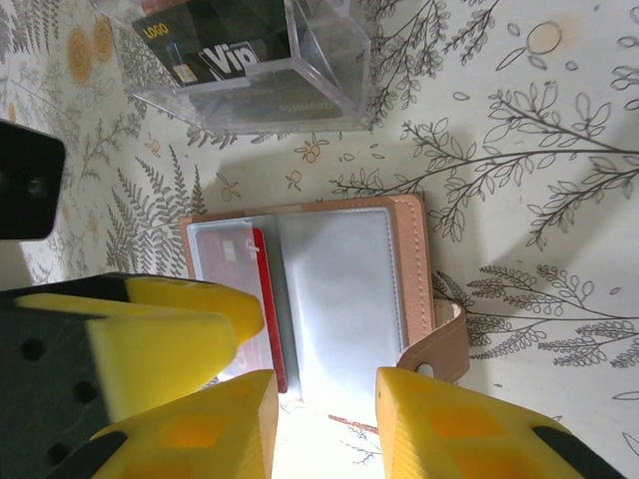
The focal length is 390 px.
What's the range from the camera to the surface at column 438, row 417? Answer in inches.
2.7 inches
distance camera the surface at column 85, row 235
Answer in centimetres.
34.4 centimetres
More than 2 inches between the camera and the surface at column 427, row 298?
yes
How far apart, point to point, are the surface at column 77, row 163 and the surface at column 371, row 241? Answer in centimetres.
29.5 centimetres
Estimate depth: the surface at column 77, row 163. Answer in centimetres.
32.7 centimetres
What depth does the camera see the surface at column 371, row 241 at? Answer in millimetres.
150 millimetres
